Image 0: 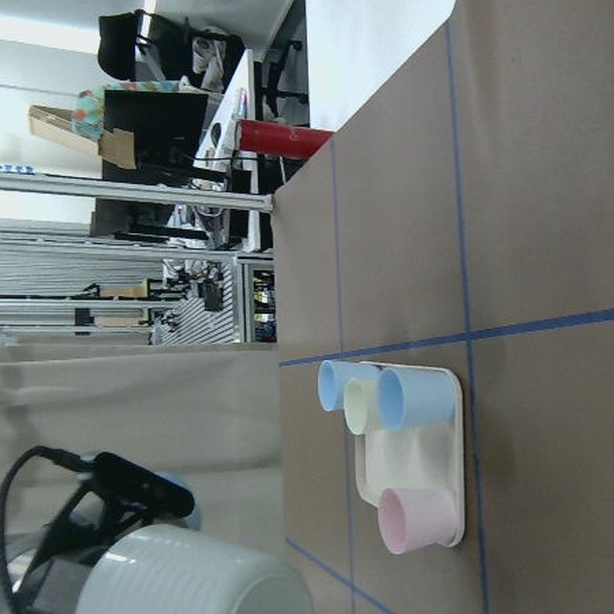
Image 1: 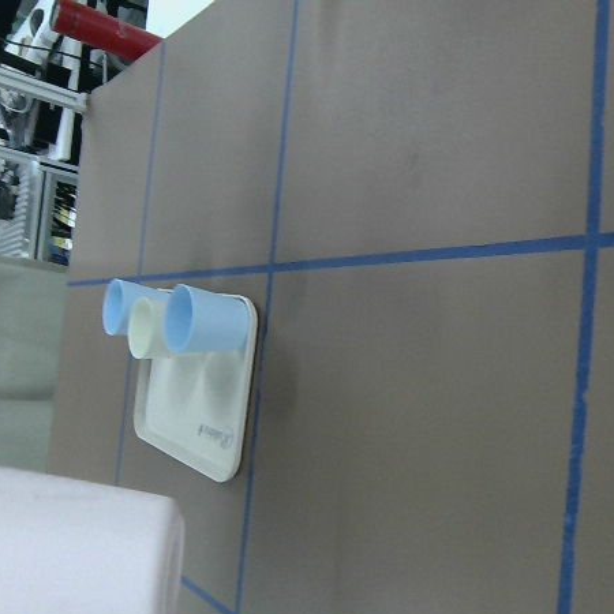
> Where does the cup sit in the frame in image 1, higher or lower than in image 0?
Higher.
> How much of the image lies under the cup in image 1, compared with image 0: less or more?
More.
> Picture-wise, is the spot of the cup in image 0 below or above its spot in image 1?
Below.
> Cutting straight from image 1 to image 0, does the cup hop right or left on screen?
Right.
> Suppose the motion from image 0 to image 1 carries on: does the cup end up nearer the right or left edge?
Left.
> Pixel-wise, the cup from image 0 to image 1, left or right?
Left.
